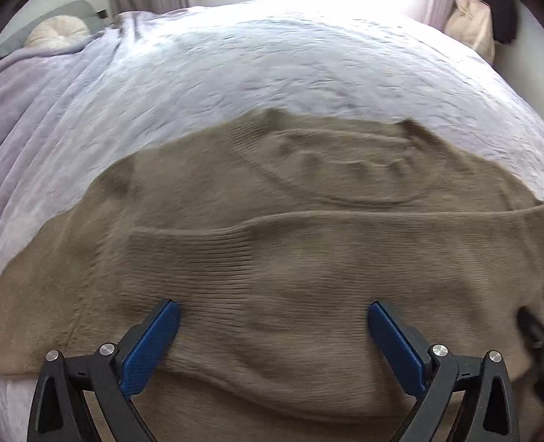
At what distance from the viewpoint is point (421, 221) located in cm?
11.5

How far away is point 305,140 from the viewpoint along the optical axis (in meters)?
0.154

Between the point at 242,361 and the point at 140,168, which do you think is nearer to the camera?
the point at 242,361

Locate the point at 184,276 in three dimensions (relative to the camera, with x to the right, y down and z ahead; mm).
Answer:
(-45, 28, 108)

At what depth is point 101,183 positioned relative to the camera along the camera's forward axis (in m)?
0.149

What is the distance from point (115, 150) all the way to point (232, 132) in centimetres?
13.9

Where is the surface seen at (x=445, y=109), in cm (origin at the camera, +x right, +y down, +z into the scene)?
(21.5, -14.4, 19.6)

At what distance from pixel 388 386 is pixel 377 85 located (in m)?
0.286

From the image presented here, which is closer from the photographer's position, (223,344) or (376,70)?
(223,344)

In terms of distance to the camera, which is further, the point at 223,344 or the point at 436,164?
the point at 436,164

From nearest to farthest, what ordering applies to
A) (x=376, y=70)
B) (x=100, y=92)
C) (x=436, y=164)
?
(x=436, y=164), (x=376, y=70), (x=100, y=92)

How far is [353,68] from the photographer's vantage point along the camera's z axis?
0.236m

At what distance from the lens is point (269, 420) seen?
0.252 ft

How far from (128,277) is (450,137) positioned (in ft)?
0.996

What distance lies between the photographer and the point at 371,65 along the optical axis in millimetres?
245

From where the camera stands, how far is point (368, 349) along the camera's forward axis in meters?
0.087

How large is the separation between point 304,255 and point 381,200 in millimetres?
61

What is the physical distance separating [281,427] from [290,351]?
0.142 feet

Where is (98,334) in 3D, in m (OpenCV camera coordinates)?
(-0.107, 0.067, 0.095)

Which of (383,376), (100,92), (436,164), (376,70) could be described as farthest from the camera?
(100,92)

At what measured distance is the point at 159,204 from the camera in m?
0.131

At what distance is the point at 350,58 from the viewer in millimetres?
256

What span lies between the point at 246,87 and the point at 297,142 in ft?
0.388
